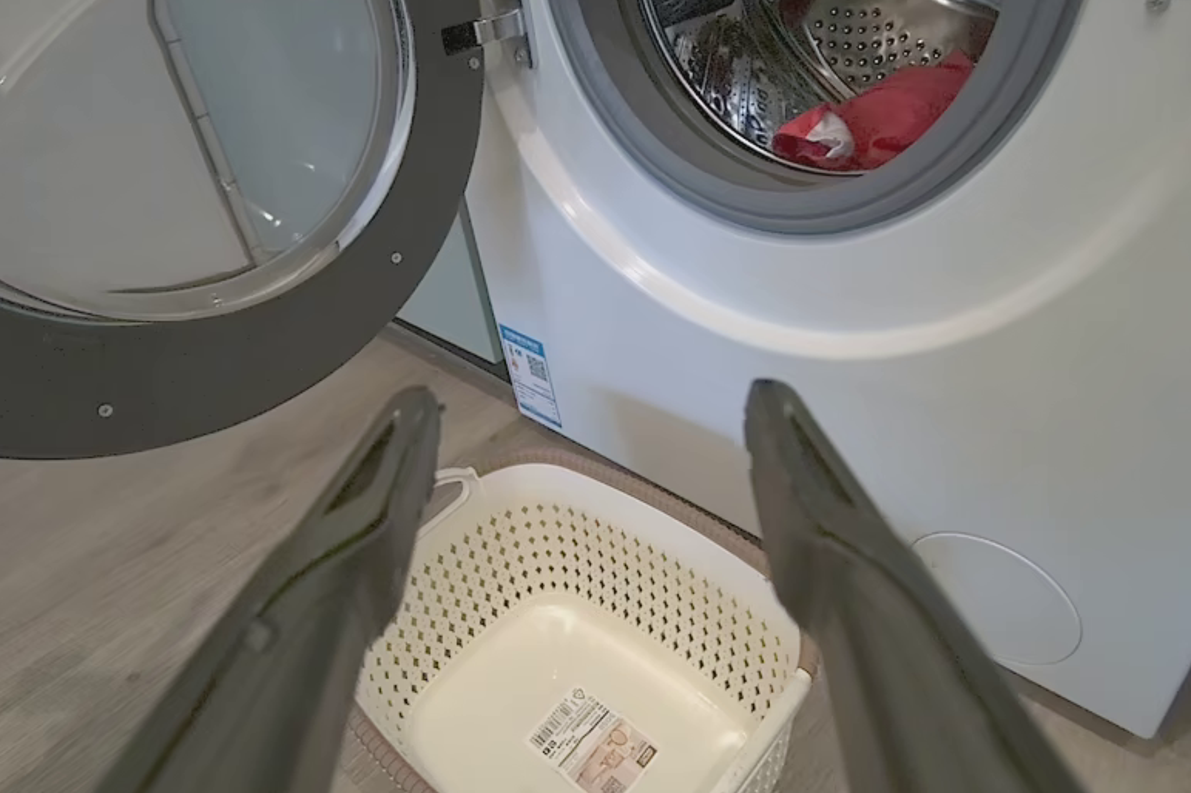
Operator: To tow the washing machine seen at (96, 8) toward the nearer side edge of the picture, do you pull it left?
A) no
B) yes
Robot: B)
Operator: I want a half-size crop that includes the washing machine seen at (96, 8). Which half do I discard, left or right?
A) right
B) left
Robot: A)
